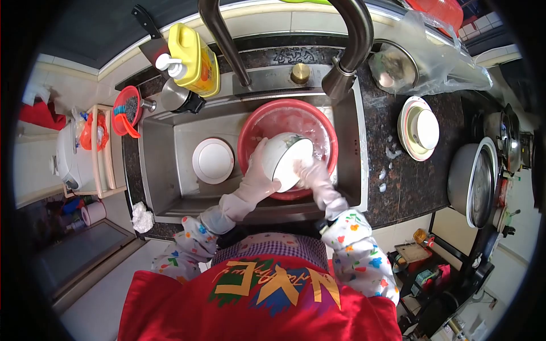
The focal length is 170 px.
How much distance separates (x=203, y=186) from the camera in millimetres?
681

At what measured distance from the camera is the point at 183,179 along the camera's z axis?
675 millimetres

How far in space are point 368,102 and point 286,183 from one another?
0.342m

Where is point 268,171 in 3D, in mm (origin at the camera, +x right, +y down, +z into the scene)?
(-25, 4, 375)

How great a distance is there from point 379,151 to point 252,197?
0.384 meters

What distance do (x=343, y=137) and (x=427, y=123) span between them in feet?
1.021

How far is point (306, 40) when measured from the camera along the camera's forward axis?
0.410 metres

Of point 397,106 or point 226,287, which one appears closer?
point 226,287

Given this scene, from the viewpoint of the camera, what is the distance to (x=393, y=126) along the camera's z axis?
1.470ft

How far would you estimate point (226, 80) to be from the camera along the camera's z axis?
43.9 cm

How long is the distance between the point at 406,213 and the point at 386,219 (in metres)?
0.093

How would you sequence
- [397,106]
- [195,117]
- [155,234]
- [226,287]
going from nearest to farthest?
[226,287] < [397,106] < [155,234] < [195,117]

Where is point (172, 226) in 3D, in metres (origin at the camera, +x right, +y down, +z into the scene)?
(-0.370, 0.196, 0.495)

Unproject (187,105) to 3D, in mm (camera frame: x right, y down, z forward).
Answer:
(-271, -187, 435)

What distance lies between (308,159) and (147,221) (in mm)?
590

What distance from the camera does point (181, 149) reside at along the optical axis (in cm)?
66.6

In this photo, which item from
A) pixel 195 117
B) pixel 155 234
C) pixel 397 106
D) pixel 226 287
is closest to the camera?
pixel 226 287

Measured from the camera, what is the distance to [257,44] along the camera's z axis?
0.782 meters

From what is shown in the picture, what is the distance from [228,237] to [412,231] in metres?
1.677

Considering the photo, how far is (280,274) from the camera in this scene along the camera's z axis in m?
0.216

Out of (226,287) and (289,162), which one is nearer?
(226,287)

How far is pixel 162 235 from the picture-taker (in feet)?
1.647

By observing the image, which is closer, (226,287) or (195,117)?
(226,287)
